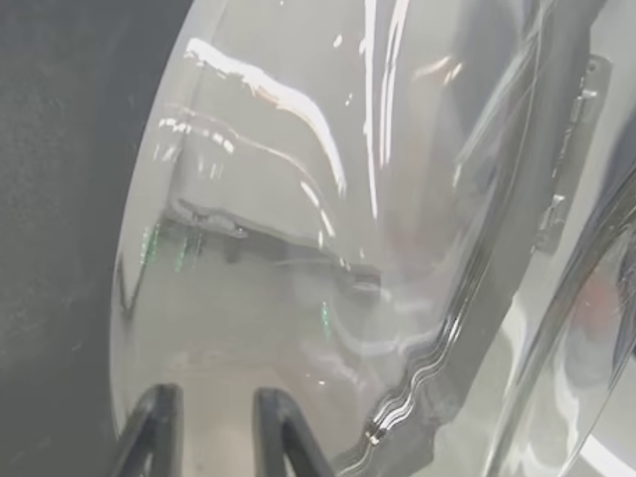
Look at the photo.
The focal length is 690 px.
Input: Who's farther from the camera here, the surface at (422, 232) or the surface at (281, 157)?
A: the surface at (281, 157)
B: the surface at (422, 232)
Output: B: the surface at (422, 232)
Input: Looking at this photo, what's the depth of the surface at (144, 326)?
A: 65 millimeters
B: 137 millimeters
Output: B: 137 millimeters
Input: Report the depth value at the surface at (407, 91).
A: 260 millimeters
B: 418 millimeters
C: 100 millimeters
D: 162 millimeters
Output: D: 162 millimeters
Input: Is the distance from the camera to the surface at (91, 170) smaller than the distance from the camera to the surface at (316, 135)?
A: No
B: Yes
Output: B: Yes
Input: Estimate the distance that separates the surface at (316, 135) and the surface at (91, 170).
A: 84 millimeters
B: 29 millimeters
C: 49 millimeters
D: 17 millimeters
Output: C: 49 millimeters
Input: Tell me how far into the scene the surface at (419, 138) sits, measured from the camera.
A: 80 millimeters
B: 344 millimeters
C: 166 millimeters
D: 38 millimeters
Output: C: 166 millimeters
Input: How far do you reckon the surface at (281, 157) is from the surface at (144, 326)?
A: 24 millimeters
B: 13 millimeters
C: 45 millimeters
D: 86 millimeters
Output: C: 45 millimeters
